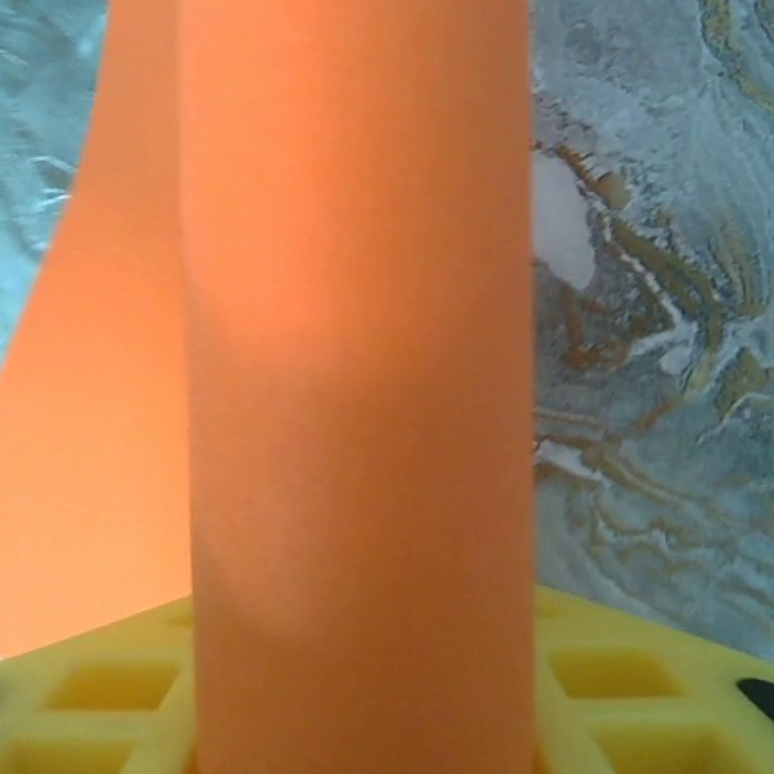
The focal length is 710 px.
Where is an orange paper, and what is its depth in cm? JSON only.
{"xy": [351, 37], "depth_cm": 4.7}
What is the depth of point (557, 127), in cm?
10.5
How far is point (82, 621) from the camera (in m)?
0.148
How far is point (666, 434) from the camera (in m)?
0.103
